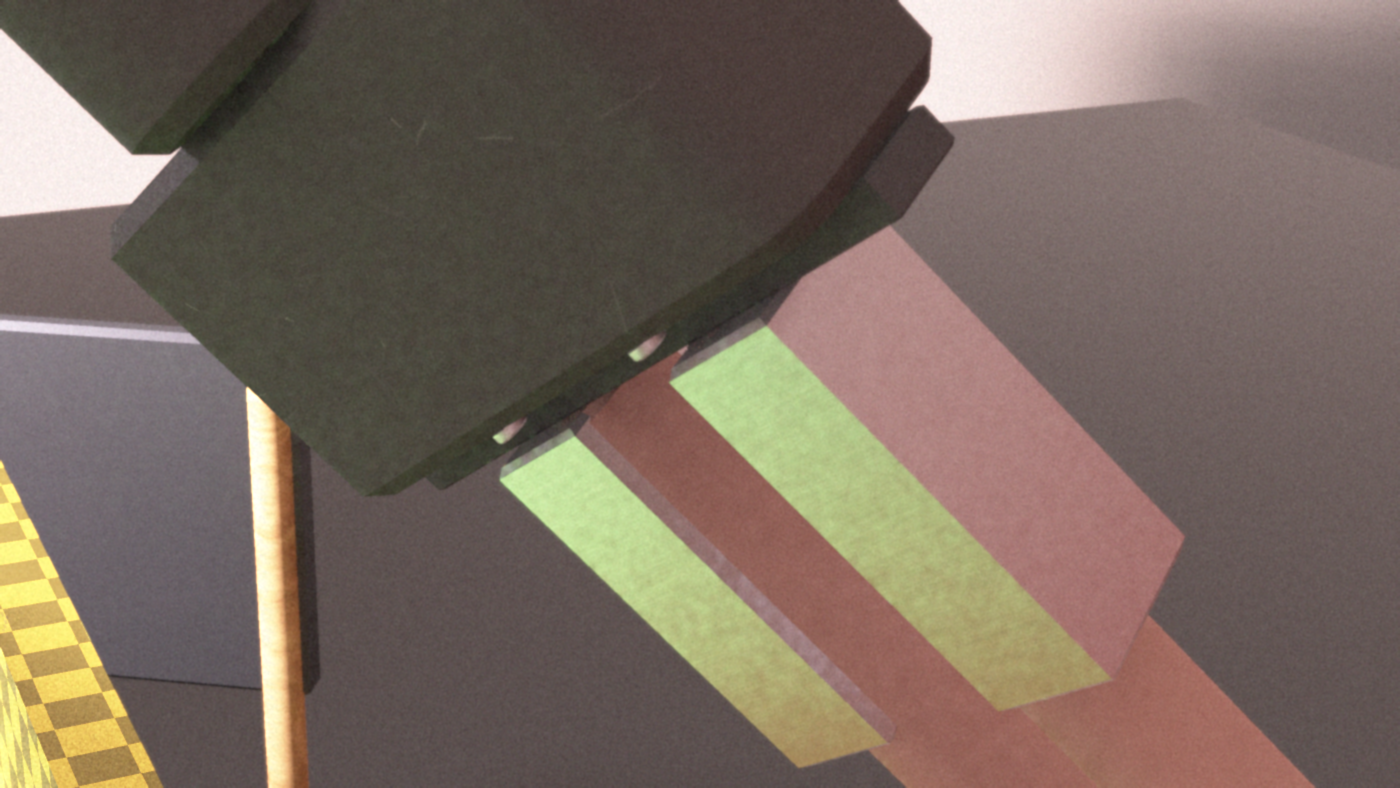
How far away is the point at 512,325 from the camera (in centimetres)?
25.5

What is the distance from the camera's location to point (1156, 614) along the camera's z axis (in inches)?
118.31

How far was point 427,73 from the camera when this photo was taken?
231 mm

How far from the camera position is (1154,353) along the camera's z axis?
4.025 meters

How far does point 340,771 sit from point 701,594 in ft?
7.728

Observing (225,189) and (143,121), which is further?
(225,189)

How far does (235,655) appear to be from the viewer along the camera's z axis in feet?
4.993

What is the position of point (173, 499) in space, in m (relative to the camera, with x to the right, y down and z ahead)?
(-0.359, 0.072, 1.486)

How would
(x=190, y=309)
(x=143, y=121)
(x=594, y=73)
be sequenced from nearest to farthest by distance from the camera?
(x=594, y=73)
(x=143, y=121)
(x=190, y=309)

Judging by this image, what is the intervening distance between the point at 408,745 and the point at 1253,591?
123.0 cm

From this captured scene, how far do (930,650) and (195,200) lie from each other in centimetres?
11.4

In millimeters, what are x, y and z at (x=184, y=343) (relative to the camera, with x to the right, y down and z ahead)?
(-342, -33, 1444)

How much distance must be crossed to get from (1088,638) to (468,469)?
0.311ft

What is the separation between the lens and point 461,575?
3.074 metres

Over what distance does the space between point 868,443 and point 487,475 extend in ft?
10.462

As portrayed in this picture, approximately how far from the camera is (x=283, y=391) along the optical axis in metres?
0.292

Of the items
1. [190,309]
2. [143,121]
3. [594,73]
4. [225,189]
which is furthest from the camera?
[190,309]

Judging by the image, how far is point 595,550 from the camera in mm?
294

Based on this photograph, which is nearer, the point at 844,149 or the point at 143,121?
the point at 844,149

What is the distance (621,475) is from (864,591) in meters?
0.039

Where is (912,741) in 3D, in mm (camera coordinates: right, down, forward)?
(28, 47, 292)

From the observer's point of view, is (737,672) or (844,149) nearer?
(844,149)

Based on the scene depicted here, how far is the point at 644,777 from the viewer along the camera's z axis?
8.428 feet
